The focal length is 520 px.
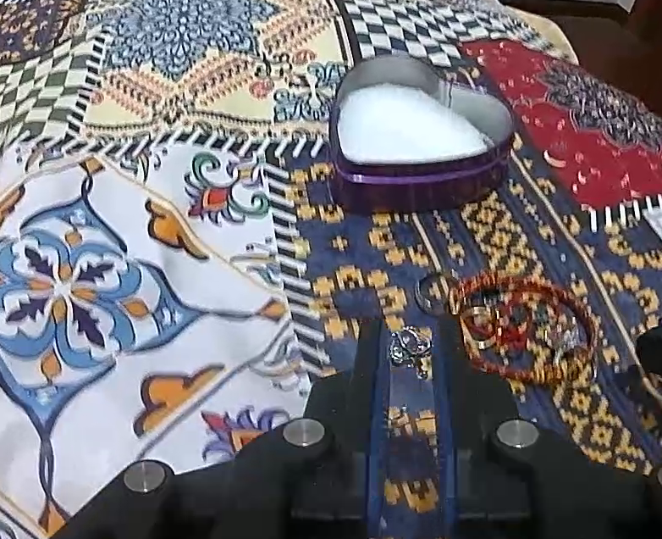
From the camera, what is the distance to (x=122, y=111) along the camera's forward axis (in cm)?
27.8

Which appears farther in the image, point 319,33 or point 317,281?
point 319,33

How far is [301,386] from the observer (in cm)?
19.0

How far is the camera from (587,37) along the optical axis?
170.5 centimetres

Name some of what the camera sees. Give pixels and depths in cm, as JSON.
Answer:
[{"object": "open heart-shaped purple tin", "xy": [420, 138], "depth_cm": 26.5}, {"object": "patterned bedspread", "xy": [73, 248], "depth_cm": 20.0}]

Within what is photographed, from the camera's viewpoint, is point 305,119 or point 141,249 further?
point 305,119

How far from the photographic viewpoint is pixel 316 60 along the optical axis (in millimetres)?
320

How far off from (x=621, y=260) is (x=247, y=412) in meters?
0.19

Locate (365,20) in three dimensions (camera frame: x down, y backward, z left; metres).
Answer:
(-0.183, -0.354, -0.022)

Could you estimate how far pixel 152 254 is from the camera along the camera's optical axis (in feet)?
0.72

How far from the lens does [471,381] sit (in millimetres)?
97

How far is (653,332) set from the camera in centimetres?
16.9

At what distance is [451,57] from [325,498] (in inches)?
13.89

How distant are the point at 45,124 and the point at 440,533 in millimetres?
273

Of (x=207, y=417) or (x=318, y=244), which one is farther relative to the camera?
(x=318, y=244)

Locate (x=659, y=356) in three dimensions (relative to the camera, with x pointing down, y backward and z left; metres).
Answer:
(0.036, -0.164, -0.119)

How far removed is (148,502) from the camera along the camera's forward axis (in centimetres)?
6.8

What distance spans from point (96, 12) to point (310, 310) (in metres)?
0.37
